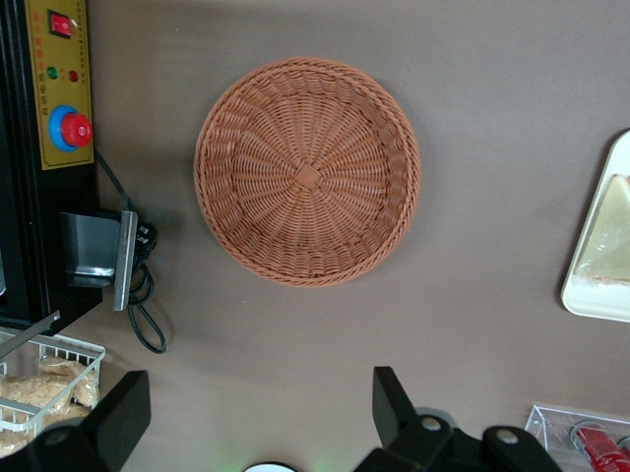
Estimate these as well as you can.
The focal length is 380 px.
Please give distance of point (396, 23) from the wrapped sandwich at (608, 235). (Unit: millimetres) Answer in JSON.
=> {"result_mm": 406}
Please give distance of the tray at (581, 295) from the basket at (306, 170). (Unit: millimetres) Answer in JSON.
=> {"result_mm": 439}
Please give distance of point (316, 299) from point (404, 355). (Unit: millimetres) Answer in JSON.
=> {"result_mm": 170}
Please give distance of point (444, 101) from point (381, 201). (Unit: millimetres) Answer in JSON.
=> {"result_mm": 153}
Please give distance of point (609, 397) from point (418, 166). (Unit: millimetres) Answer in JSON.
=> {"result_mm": 496}
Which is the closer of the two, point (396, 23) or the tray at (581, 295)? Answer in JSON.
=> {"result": "point (396, 23)"}
